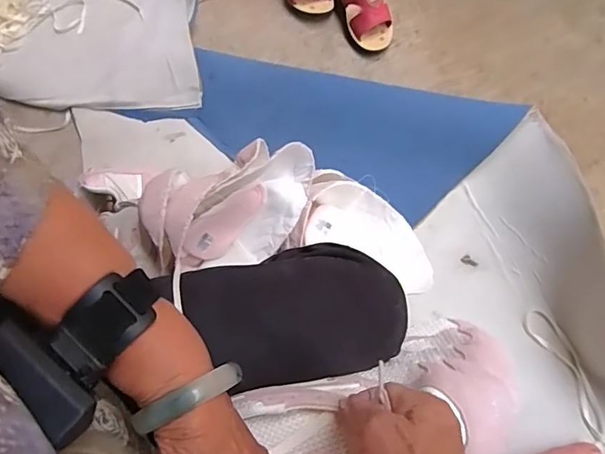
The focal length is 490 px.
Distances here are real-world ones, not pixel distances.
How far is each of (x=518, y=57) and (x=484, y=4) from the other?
0.136 meters

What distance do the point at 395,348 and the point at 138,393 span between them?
0.762 ft

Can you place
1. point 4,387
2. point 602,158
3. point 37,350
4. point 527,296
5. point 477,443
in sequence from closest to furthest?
point 4,387
point 37,350
point 477,443
point 527,296
point 602,158

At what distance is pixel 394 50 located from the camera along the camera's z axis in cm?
97.1

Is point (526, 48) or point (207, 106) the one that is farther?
point (526, 48)

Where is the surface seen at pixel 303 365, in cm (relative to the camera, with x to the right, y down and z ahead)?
(-0.1, 10.6, 37.6)

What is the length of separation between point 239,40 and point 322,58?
16.8cm

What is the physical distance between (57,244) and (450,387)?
0.937 feet

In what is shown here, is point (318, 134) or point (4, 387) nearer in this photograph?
point (4, 387)

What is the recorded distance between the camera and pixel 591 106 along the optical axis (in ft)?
3.185

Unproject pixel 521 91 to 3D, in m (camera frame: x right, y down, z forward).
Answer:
(0.414, -0.261, 0.971)

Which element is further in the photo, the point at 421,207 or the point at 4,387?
the point at 421,207

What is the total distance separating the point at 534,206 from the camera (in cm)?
82.7

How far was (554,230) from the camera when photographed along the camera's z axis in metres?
0.809

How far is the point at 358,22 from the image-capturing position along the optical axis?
92.9cm

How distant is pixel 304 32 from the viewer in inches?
37.86

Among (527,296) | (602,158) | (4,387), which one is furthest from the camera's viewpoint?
(602,158)

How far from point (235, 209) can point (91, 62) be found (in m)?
0.498

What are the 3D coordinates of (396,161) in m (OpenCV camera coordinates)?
(0.159, -0.115, 0.861)

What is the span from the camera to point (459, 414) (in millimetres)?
351

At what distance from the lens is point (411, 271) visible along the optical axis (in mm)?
716

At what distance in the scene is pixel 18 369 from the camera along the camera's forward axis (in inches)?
9.52

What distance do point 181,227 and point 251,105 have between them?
18.61 inches
